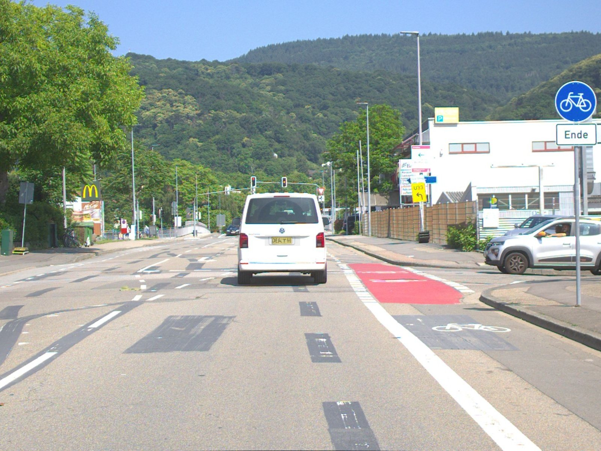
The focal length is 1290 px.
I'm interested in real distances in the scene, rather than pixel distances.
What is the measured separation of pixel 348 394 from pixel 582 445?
111 inches

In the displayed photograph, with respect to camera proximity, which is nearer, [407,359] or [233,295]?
[407,359]

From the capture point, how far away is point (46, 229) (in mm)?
59518

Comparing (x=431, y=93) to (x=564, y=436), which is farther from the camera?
(x=431, y=93)

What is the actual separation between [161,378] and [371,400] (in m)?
2.28

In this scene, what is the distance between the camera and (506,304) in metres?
21.0

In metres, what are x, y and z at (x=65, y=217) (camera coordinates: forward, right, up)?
(67.13, -12.25, 0.43)

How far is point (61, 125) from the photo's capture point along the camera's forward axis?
53.0 meters

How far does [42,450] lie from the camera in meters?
8.51

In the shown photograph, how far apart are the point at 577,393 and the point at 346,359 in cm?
308

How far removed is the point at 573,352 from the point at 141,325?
20.7ft

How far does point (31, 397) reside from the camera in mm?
11028

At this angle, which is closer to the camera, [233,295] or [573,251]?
[233,295]

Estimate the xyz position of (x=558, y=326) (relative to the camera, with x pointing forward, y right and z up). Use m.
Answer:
(16.95, 3.39, -1.31)

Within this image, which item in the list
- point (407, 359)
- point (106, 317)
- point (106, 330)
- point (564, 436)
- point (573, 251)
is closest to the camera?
point (564, 436)

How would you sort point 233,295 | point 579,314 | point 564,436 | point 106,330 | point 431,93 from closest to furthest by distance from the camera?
point 564,436 < point 106,330 < point 579,314 < point 233,295 < point 431,93

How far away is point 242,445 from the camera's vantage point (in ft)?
28.2

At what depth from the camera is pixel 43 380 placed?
12026 mm

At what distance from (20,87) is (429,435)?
4657 centimetres

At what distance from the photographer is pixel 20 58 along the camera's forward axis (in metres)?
53.4

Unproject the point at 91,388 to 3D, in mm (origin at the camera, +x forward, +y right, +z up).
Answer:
(11503, -1874, -1448)

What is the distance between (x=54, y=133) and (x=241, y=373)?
42079 millimetres

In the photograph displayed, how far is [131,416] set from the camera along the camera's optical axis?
32.1 ft
